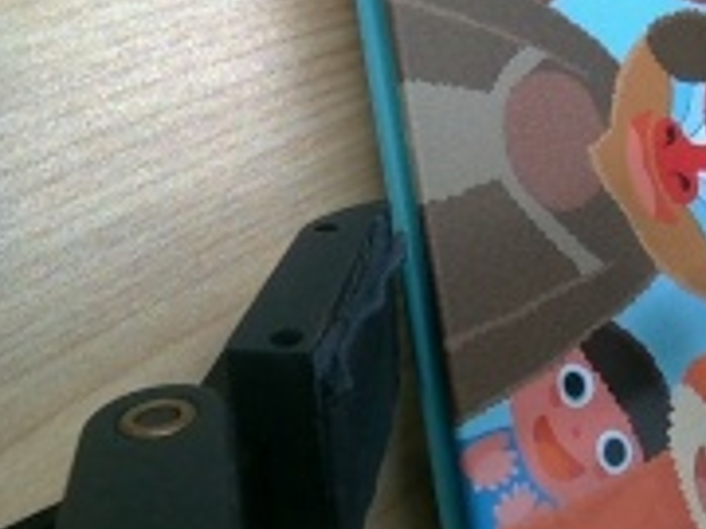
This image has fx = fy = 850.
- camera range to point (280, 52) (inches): 4.6
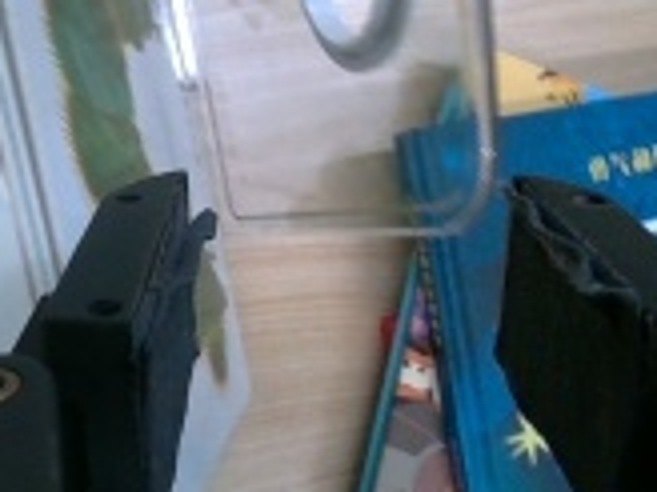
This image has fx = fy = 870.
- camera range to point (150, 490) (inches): 3.2
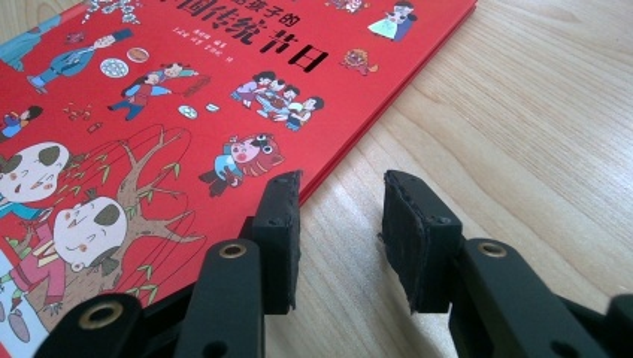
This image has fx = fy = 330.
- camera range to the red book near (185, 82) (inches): 5.5
